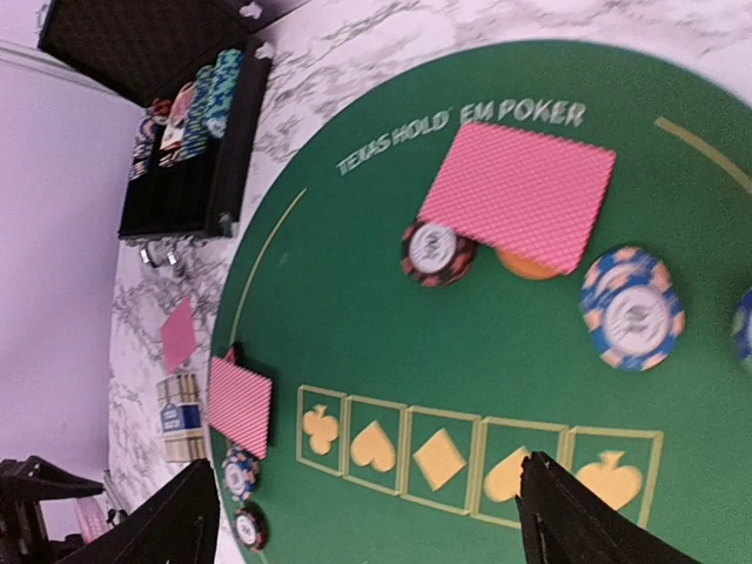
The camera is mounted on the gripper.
**For alignment with the stray red-backed card near [518, 190], how should the TCP move sideways and vertically in the tool frame?**
74 millimetres right, then 45 millimetres up

**Does the TCP fall short of the stray red-backed card near [518, 190] after 200 millimetres along its heading? Return a boolean.**
false

